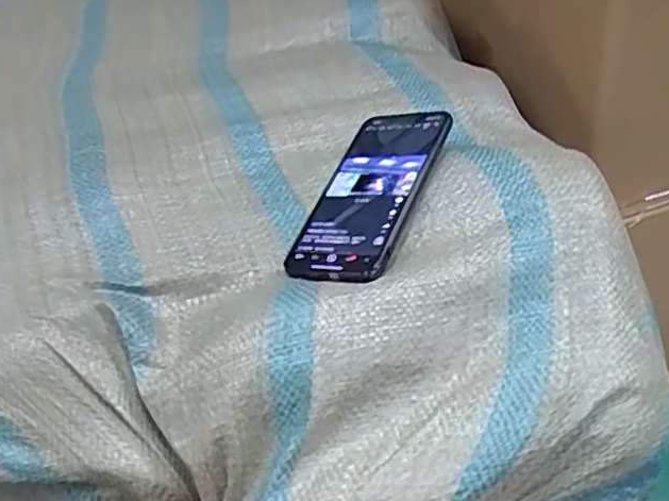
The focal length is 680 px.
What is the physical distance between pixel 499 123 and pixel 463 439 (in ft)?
0.883

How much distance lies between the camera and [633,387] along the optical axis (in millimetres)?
377

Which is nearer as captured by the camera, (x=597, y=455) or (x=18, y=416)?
(x=597, y=455)

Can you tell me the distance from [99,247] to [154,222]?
4.2 cm

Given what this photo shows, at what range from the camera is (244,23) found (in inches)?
26.46

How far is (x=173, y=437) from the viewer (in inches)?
16.82

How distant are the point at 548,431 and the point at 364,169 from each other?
224 millimetres

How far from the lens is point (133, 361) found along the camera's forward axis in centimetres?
45.2

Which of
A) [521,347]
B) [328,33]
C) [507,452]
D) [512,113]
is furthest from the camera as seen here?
[328,33]

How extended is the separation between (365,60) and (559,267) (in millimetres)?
286

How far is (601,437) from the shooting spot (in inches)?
14.92

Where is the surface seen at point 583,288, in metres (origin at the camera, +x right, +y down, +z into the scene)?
(0.153, 0.023, 0.411)

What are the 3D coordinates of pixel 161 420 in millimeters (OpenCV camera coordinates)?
(-108, 107, 432)

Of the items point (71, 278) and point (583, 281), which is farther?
point (71, 278)

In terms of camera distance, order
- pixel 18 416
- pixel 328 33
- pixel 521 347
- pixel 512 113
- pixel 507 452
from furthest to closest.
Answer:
pixel 328 33
pixel 512 113
pixel 18 416
pixel 521 347
pixel 507 452

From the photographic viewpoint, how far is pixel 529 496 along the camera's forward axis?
0.398 meters

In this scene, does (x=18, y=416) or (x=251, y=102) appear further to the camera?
(x=251, y=102)

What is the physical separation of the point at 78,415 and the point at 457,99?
369mm

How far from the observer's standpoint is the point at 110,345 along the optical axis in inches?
18.11

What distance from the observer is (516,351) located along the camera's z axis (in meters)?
0.401

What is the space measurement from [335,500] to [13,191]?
34.9 cm

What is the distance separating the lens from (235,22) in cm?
68.1

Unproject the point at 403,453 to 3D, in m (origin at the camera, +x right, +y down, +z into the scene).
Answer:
(0.038, 0.113, 0.374)
